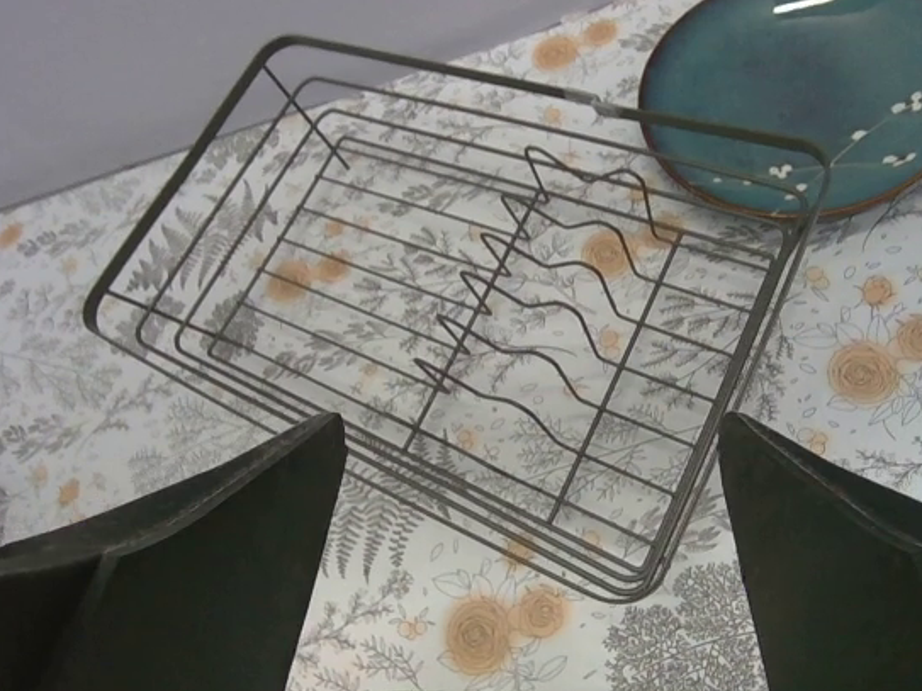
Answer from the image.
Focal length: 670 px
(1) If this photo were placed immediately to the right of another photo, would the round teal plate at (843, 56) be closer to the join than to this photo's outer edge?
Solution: no
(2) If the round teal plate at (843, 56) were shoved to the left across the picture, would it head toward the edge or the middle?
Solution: the middle
